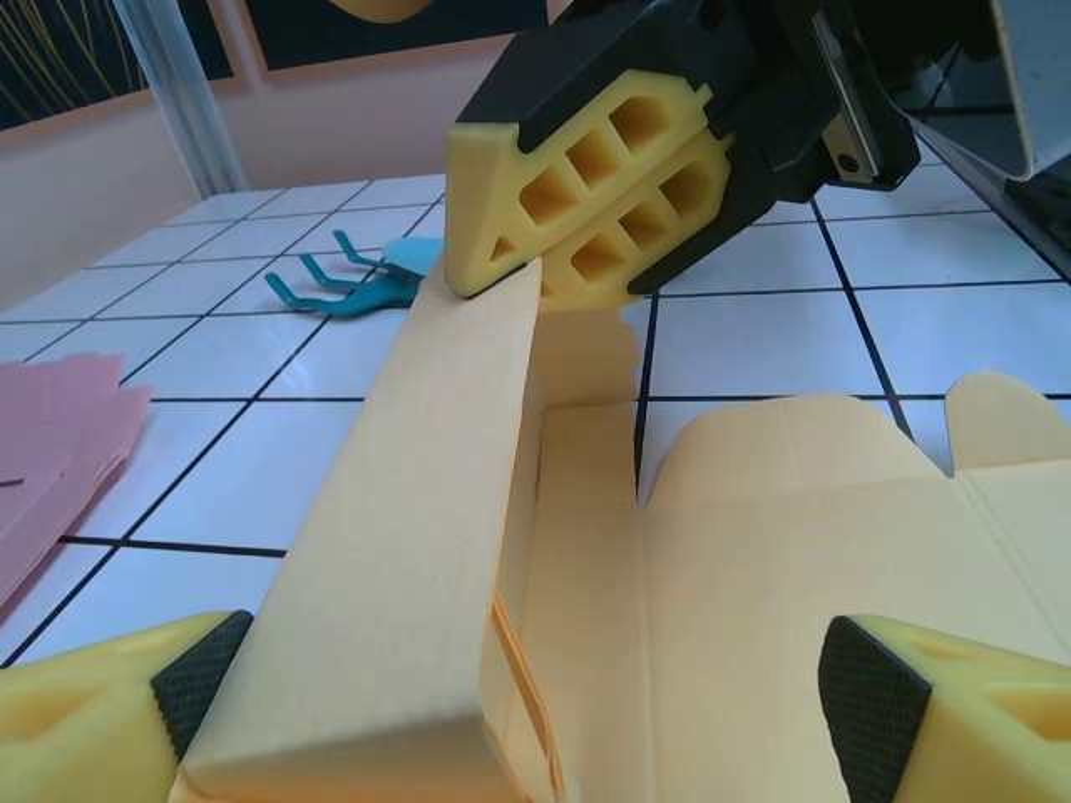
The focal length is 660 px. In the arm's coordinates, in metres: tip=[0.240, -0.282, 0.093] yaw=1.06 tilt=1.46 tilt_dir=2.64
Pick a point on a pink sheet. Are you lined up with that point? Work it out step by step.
Pink sheet: at (69, 422)
Going straight down, the gripper lands at: (542, 646)
Error right in the image ≈ -0.254 m
Error up in the image ≈ 0.219 m
Image right, in the arm's axes = (cos(yaw), sin(yaw)) = (cos(1.06), sin(1.06)) = (0.489, 0.872)
Image up, in the arm's axes = (-sin(yaw), cos(yaw)) = (-0.872, 0.489)
Move = error right × image right + error up × image up = -0.254 × (0.489, 0.872) + 0.219 × (-0.872, 0.489) = (-0.315, -0.114) m
New position = tip + move = (0.240, -0.282) + (-0.315, -0.114) = (-0.075, -0.396) m
Distance to move = √((-0.315)² + (-0.114)²) = 0.335 m
Lined up (within 0.02 m)? 0.335 ≥ 0.02, so no
